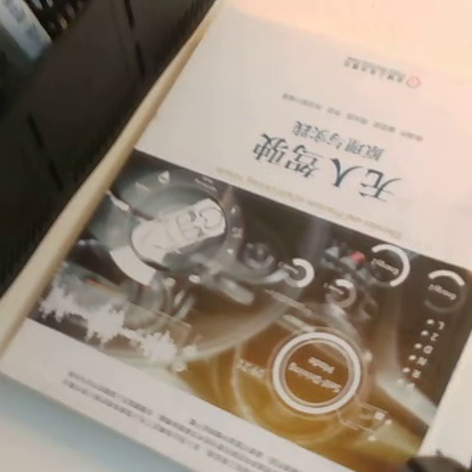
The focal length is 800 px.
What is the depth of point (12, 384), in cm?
38.3
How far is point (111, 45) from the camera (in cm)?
38.7
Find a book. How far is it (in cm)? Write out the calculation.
Location: (259, 310)
Edge pixels: (126, 162), (468, 337)
Size in the image = √((468 − 126)² + (337 − 162)²) = 384 px
True size ≈ 18.3 cm
Distance from the camera = focal length × true size ÷ size in the image = 800 × 18.3 ÷ 384 = 38.1 cm
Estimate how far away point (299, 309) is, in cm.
36.4
